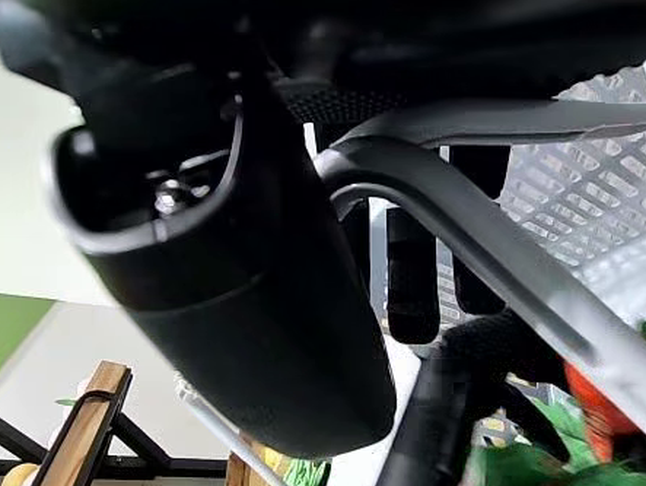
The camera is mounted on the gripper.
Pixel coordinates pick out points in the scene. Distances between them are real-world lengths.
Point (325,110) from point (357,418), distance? 5.5 centimeters.
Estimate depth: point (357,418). 7.9 centimeters.
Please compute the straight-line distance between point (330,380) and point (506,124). 6.0 centimeters.
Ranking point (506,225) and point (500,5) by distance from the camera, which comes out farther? Point (506,225).
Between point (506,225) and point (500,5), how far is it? 4.1 centimeters.
